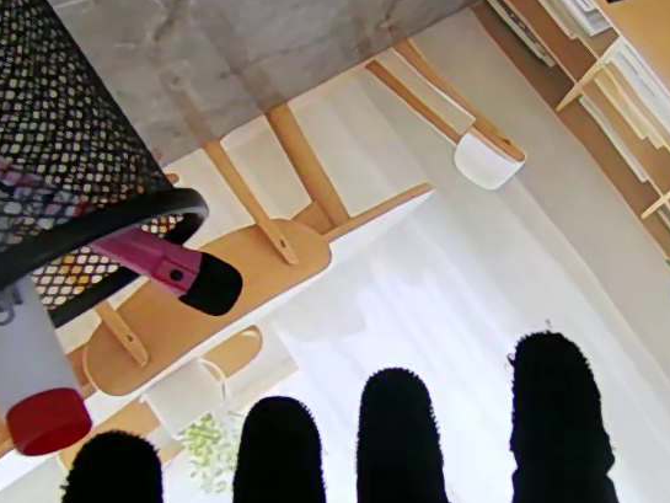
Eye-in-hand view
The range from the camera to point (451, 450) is 0.434m.
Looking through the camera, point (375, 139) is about 0.516m away.
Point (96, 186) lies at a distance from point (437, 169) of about 0.377m.
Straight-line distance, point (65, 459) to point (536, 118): 0.417m.
